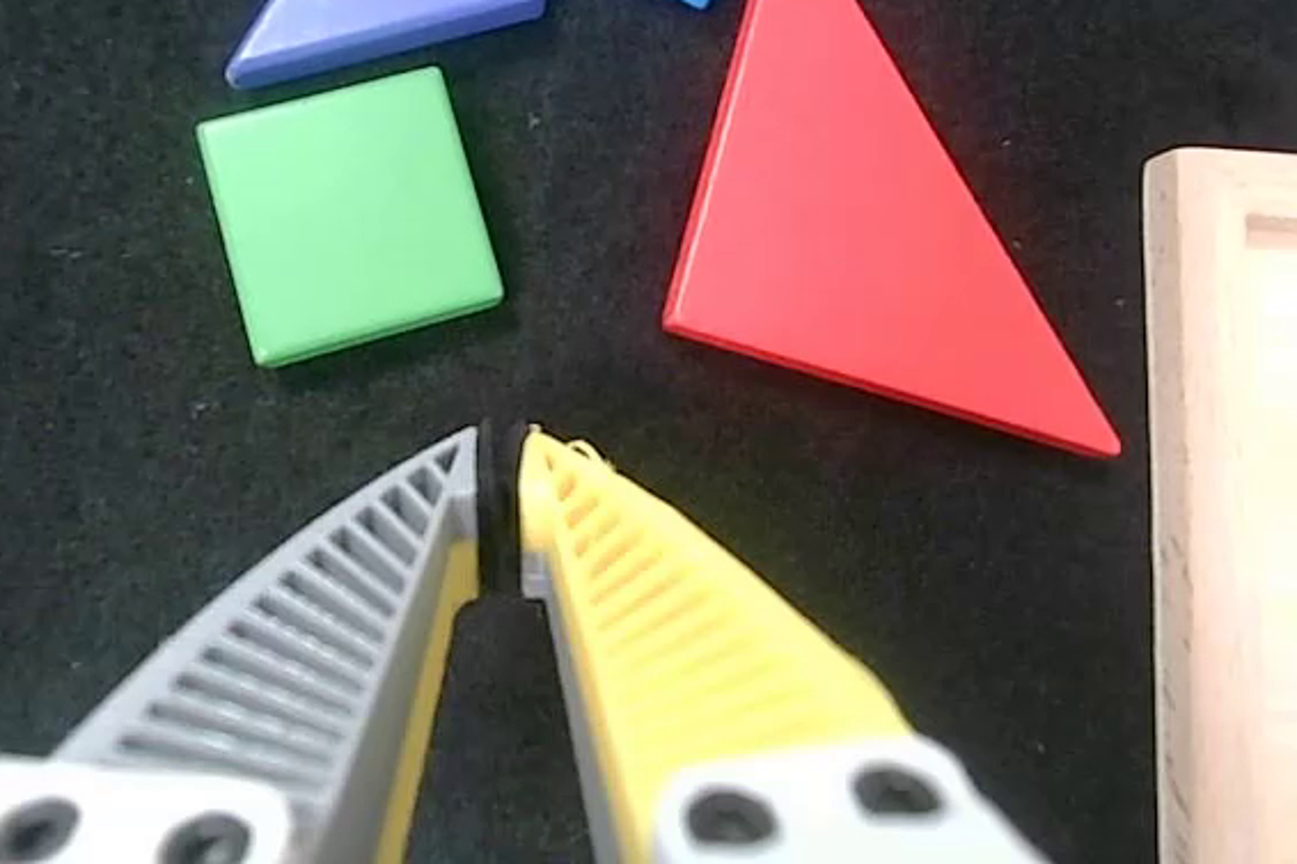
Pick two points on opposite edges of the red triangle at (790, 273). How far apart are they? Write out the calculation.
Actual span ≈ 5.2 cm
Edges: (686, 336), (959, 172)
Span in the image = √((959 - 686)² + (336 - 172)²) = 318 px
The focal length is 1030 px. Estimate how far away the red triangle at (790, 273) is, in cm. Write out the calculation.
Depth = focal length × actual span / span in the image = 1030 × 5.2 / 318 = 16.8 cm
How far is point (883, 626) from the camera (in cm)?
15.9
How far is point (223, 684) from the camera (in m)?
0.087
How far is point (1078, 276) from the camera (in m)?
0.169
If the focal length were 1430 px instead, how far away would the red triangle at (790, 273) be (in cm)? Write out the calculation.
Depth = focal length × actual span / span in the image = 1430 × 5.2 / 318 = 23.4 cm
